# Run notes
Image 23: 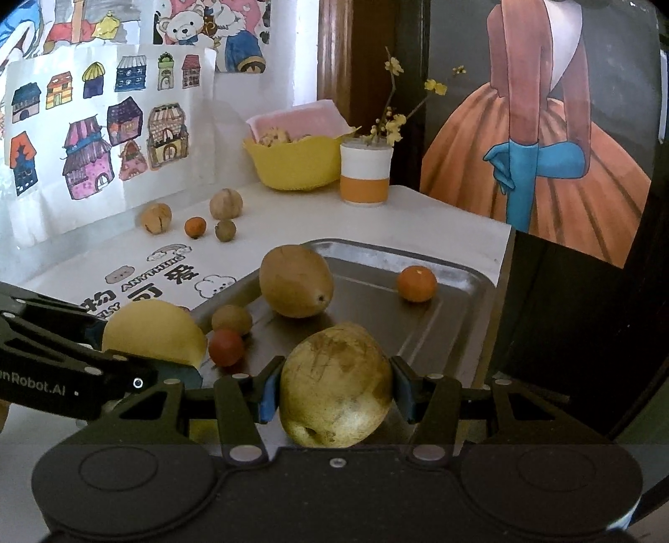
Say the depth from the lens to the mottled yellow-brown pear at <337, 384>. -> about 105 millimeters
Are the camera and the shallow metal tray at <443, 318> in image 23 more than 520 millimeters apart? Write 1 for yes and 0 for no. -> 0
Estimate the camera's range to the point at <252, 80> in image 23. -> about 493 millimeters
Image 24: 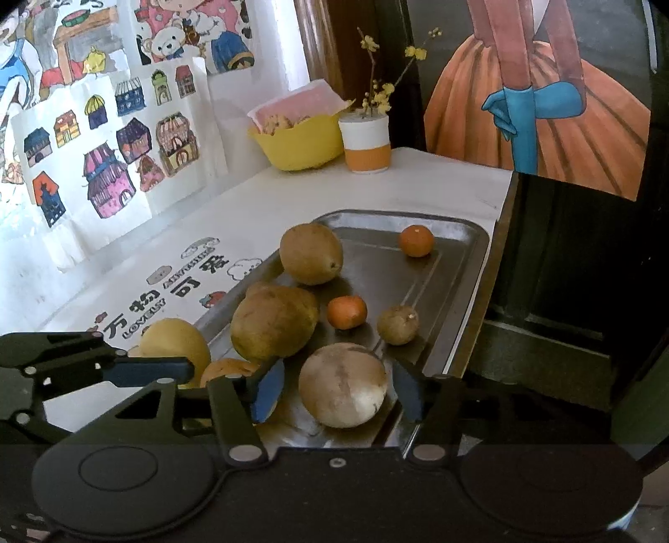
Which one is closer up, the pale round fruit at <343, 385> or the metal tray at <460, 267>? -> the pale round fruit
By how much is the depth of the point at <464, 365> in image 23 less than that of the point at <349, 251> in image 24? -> 139 millimeters
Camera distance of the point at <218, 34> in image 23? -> about 380 millimeters
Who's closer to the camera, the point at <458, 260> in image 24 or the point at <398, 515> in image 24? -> the point at <398, 515> in image 24
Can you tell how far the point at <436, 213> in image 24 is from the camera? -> about 361 millimeters
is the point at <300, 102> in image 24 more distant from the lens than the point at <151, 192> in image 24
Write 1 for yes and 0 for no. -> 1
